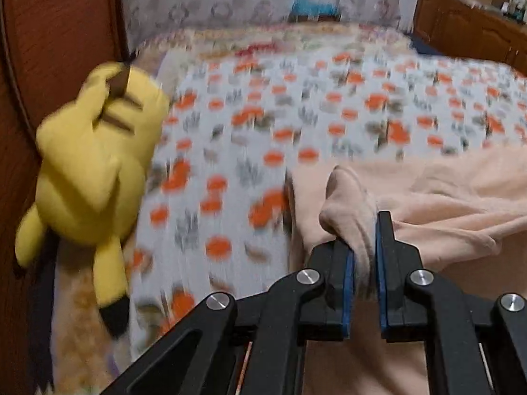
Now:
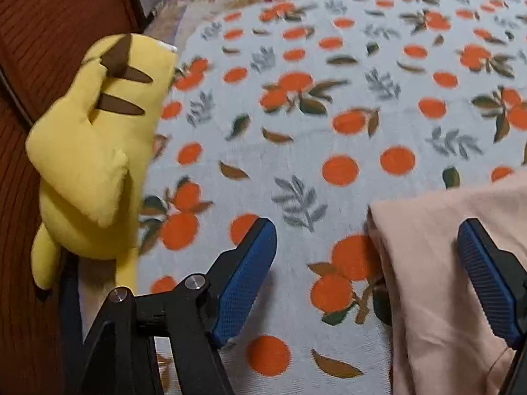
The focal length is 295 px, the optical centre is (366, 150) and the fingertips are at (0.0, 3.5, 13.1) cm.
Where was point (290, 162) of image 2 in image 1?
[245, 152]
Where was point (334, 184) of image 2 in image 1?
[269, 165]
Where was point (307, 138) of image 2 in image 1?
[257, 140]
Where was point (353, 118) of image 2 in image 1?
[285, 132]
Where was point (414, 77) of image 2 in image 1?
[329, 112]
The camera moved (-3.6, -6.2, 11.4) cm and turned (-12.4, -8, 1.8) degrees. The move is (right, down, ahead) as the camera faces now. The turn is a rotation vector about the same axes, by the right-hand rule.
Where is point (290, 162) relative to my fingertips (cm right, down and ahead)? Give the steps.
Same point in image 1: (245, 152)
Lens distortion: small
With the camera's turn undone = (245, 152) rotated by (12.4, 8, -1.8) degrees = (288, 92)
Shift in y = 92 − 162 = -70 px
Pixels from centre = 92 − 150 = -58 px
Depth = (focal length × move down − pixels from centre × move ahead) / shift = (295 × (-6.2) − (-58) × 11.4) / (-70) = (-1829 − (-661.2)) / (-70) = -1167.8 / (-70) = 16.7 cm
Right of the camera = (x − centre x) × depth / focal length = (290 − 366) × 16.7 / 295 = -4.3 cm
Down from the camera = (y − centre y) × depth / focal length = (162 − 150) × 16.7 / 295 = 0.7 cm
Offset = (right, down, depth) − fingertips = (-4.3, 0.7, 16.7) − (0.0, 3.5, 13.1) = (-4.3, -2.8, 3.6) cm
If I closed now, would that point be between the fingertips? no
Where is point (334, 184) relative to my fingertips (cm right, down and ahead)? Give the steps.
Same point in image 1: (269, 165)
Lens distortion: small
With the camera's turn undone = (269, 165) rotated by (12.4, 8, -1.8) degrees = (312, 104)
Shift in y = 104 − 184 = -80 px
Pixels from centre = 104 − 150 = -46 px
Depth = (focal length × move down − pixels from centre × move ahead) / shift = (295 × (-6.2) − (-46) × 11.4) / (-80) = (-1829 − (-524.4)) / (-80) = -1304.6 / (-80) = 16.3 cm
Right of the camera = (x − centre x) × depth / focal length = (334 − 366) × 16.3 / 295 = -1.8 cm
Down from the camera = (y − centre y) × depth / focal length = (184 − 150) × 16.3 / 295 = 1.9 cm
Offset = (right, down, depth) − fingertips = (-1.8, 1.9, 16.3) − (0.0, 3.5, 13.1) = (-1.8, -1.6, 3.2) cm
If I closed now, would that point be between the fingertips? no
